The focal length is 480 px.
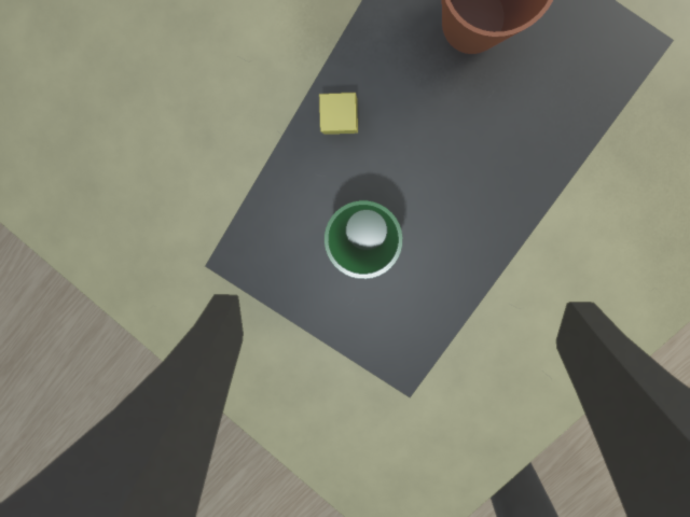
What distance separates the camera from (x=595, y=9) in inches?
16.82

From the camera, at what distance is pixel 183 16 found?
45.8 cm

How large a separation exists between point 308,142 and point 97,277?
0.270m

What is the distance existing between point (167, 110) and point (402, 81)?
23.3 centimetres

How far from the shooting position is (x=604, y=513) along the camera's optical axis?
1.346m

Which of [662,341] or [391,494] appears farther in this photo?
[391,494]

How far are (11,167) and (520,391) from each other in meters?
0.580

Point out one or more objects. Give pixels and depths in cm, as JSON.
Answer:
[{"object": "cup", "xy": [363, 239], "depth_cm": 47.6}, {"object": "block", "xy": [339, 113], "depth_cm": 43.0}]

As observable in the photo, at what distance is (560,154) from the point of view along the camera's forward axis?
0.451 metres

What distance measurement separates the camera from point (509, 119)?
0.449 m

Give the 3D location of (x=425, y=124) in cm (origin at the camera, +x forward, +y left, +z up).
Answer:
(45.6, -7.7, 12.8)

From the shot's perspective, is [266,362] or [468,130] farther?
[266,362]

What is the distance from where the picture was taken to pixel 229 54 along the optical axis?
1.512 feet

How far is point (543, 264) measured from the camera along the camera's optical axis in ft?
1.544

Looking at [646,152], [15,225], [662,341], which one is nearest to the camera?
[646,152]

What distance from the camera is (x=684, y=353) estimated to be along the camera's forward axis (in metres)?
1.251

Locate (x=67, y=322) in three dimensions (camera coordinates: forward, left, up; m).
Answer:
(1.380, 0.804, -0.186)

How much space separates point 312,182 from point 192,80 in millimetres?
154
